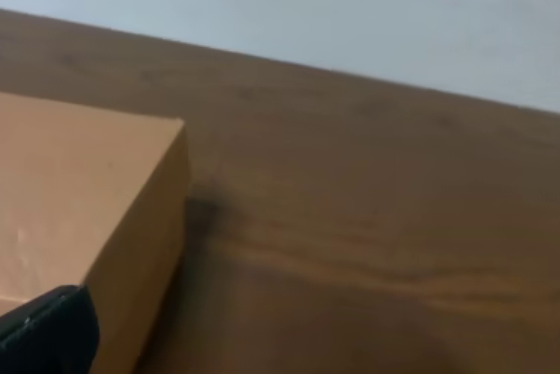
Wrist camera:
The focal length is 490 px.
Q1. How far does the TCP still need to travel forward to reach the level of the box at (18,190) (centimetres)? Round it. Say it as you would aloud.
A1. Ten centimetres

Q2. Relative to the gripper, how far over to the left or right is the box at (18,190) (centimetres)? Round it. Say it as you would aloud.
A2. Thirteen centimetres to the left

